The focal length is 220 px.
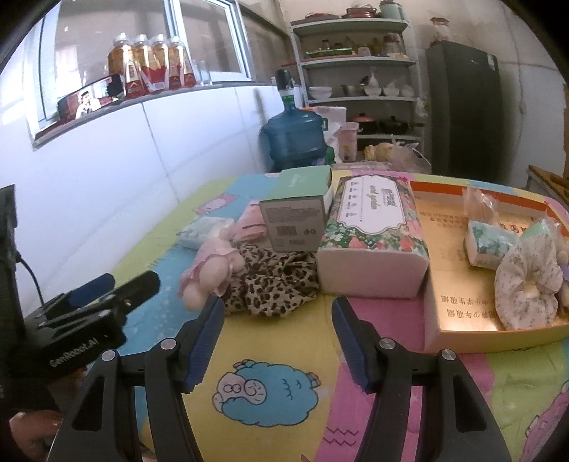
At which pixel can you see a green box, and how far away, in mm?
(299, 213), 207 mm

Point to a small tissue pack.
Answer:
(489, 247)

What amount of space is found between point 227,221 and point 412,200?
0.225m

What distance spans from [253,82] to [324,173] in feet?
2.941

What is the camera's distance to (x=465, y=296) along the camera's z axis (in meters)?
0.136

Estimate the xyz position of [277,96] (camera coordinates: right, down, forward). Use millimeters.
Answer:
(-14, -825, 1038)

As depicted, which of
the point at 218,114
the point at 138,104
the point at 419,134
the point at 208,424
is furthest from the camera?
the point at 419,134

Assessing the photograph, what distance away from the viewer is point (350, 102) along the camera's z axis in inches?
63.07

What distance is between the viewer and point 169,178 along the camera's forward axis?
443 mm

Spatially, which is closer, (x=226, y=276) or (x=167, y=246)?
(x=226, y=276)

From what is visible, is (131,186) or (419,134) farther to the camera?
(419,134)

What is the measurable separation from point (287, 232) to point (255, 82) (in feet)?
3.192

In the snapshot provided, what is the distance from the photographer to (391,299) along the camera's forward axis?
0.163m

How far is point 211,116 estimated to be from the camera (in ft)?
1.826

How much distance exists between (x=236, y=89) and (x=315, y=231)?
0.751m

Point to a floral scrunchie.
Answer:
(526,288)

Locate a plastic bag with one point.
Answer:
(478, 204)

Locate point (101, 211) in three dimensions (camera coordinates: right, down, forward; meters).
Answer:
(-0.315, -0.057, 0.289)

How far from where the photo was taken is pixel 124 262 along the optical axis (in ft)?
1.020

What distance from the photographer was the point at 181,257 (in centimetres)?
28.2

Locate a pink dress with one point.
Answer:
(206, 250)

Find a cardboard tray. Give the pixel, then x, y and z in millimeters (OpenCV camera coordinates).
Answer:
(459, 284), at (163, 38, 148)

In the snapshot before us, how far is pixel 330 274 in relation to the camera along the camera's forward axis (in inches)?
6.58
